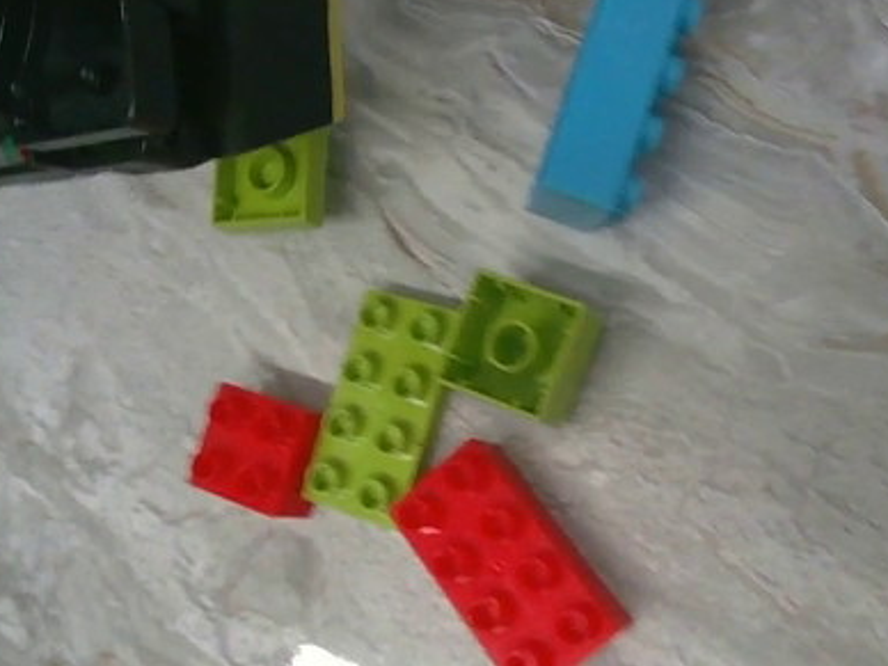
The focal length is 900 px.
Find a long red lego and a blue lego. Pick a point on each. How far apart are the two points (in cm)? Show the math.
Long red lego: pixel (509, 568), depth ~ 22.9 cm
Blue lego: pixel (619, 83), depth ~ 21.6 cm
Gap in the image plane ~ 12.2 cm
Depth gap = 22.9 - 21.6 = 1.3 cm
Straight-line distance = sqrt(gap in the image plane**2 + depth gap**2) = sqrt(12.2**2 + 1.3**2) = 12.3 cm
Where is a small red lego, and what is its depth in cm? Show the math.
Location: (257, 449)
Opposite edges: (245, 506), (277, 399)
Size in pixels = sqrt((277 - 245)**2 + (506 - 399)**2) = 112 px
Physical size ~ 3.2 cm
Depth = focal length * physical size / size in pixels = 900 * 3.2 / 112 = 25.7 cm
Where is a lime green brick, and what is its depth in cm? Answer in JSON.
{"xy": [271, 177], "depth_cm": 25.5}
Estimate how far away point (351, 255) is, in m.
0.269
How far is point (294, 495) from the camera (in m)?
0.256
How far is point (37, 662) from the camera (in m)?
0.293
